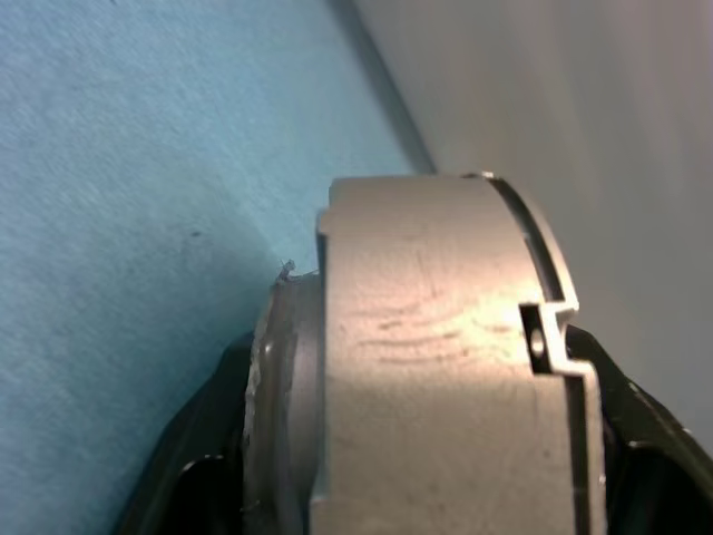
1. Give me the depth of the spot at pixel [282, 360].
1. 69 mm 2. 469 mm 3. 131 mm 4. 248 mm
1
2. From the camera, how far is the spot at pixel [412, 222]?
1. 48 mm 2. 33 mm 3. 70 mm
3
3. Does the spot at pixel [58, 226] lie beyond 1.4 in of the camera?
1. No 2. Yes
2
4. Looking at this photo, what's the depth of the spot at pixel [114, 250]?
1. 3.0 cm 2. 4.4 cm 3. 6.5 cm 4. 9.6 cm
4
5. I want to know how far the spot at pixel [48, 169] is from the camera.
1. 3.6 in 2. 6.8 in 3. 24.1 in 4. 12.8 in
1
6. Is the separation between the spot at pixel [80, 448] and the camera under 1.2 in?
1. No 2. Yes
1
